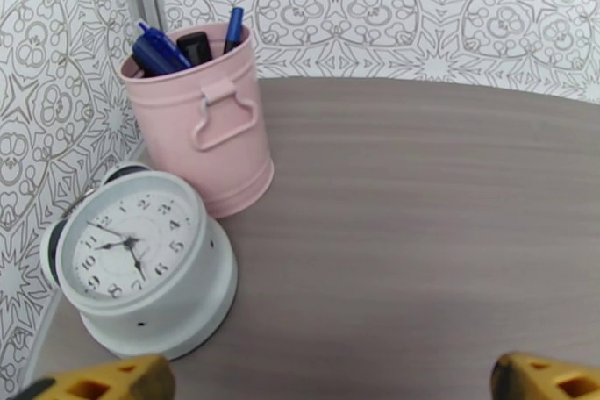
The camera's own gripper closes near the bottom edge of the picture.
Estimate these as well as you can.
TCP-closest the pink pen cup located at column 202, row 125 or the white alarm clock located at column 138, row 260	The white alarm clock
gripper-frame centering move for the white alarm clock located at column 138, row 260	10.3 cm to the left, 2.5 cm down
